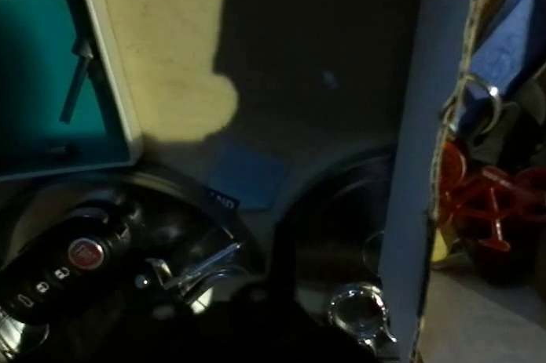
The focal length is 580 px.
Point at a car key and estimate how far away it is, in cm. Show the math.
Pixel: (73, 263)
Opposite edges: (8, 313), (139, 208)
Size in the image = sqrt((139 - 8)^2 + (313 - 208)^2) = 168 px
Physical size ≈ 7.6 cm
Depth = focal length * physical size / size in the image = 580 * 7.6 / 168 = 26.2 cm
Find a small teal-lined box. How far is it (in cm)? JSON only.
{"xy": [19, 81], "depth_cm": 22.4}
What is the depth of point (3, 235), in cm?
25.1
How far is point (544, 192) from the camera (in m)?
0.21
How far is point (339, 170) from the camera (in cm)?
24.4
